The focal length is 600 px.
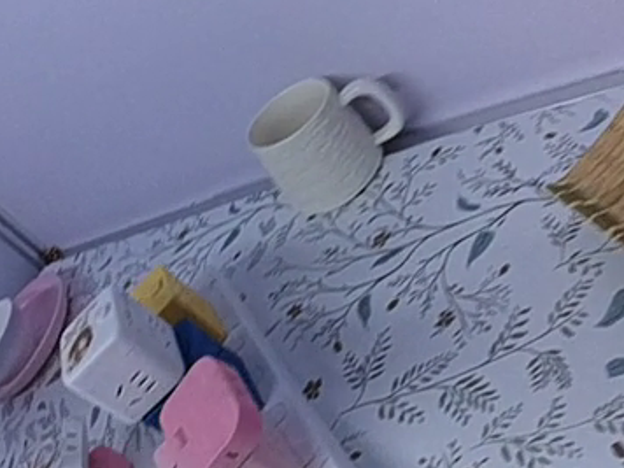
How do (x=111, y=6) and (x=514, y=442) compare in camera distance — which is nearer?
(x=514, y=442)

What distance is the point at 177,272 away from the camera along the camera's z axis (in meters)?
0.63

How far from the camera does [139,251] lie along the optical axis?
71.4 cm

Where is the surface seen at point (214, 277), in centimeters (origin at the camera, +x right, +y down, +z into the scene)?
(-9.5, 4.2, 57.6)

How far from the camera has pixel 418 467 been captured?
0.33 m

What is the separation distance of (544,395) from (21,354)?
1.987ft

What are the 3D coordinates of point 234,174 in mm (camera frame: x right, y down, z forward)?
(-89, -67, 674)

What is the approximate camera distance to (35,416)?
0.62 meters

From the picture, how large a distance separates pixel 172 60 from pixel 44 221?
1.435 feet

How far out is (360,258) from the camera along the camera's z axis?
0.47m

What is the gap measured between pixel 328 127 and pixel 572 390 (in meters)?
0.29

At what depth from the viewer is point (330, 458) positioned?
33.3cm

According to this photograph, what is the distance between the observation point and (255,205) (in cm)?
61.9

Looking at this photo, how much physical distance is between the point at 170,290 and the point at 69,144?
367mm

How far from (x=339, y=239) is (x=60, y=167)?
44.6cm

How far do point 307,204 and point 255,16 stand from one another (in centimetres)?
17.4

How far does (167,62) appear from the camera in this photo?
1.869 ft

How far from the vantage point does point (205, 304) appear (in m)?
0.48

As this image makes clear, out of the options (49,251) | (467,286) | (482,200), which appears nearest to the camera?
(467,286)

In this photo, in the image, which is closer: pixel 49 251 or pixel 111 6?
pixel 111 6

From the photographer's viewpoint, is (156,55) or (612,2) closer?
(612,2)

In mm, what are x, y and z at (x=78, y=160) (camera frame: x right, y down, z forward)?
(-303, -93, 730)

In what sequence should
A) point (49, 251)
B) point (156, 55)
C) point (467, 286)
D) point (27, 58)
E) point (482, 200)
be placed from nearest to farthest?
point (467, 286)
point (482, 200)
point (156, 55)
point (27, 58)
point (49, 251)
